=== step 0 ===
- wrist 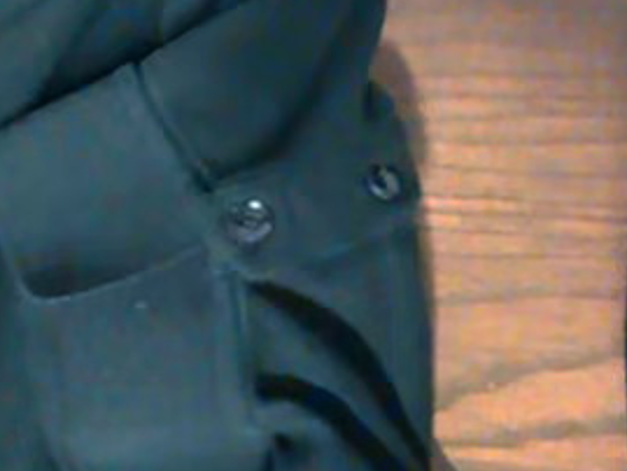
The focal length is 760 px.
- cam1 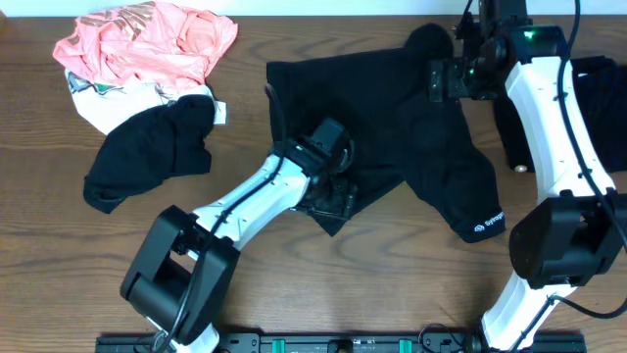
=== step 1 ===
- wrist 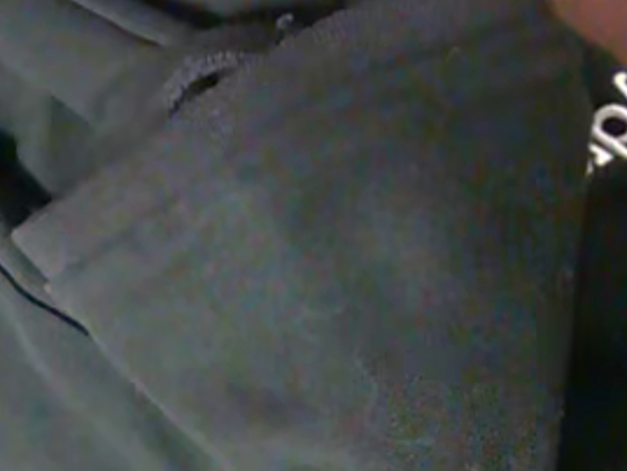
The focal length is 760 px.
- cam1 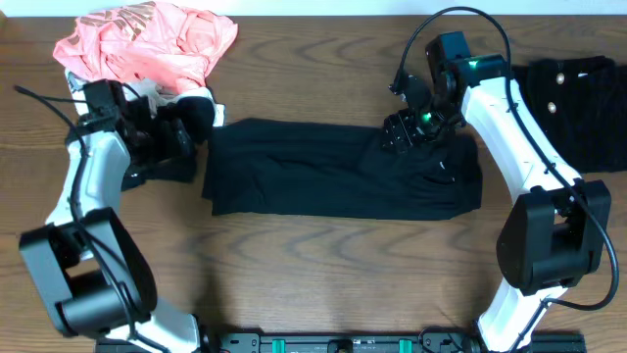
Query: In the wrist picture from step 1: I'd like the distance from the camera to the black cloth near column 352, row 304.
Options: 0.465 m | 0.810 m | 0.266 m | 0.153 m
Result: 0.153 m
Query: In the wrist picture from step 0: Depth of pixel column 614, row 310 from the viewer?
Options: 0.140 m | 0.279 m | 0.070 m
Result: 0.279 m
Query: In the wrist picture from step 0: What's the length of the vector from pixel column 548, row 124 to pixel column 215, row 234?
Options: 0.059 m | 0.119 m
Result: 0.119 m
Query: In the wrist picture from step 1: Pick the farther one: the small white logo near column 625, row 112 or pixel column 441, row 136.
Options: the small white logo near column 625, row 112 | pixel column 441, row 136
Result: the small white logo near column 625, row 112
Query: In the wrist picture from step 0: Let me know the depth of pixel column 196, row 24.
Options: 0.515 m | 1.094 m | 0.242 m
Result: 0.242 m
